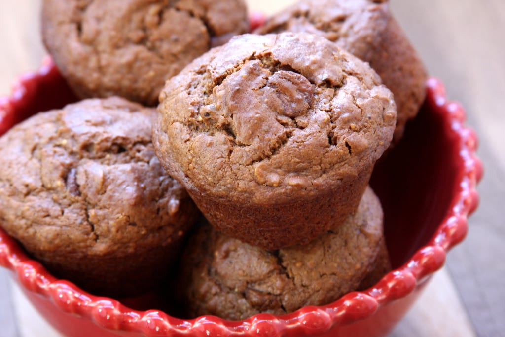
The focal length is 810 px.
Question: Estimate the chocolate muffin at [274, 135]'s real width, not how big it looks in the image. Reply in plain English.
Answer: Around 2.9 in across.

